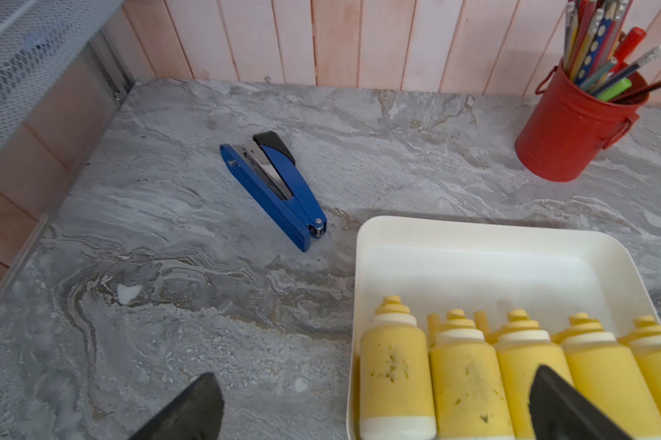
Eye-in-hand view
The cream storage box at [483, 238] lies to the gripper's right.
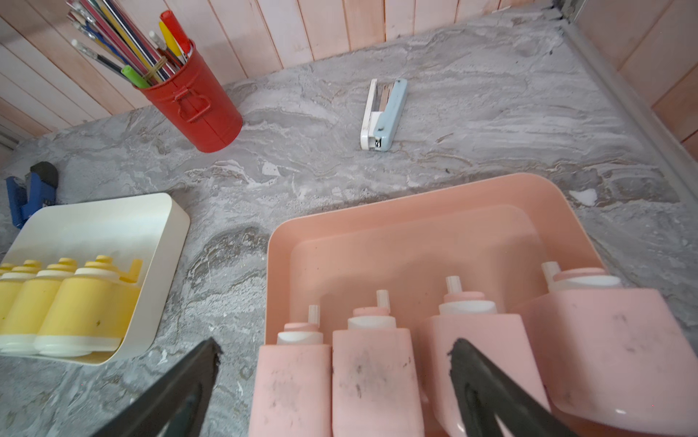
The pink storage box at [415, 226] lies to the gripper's right.
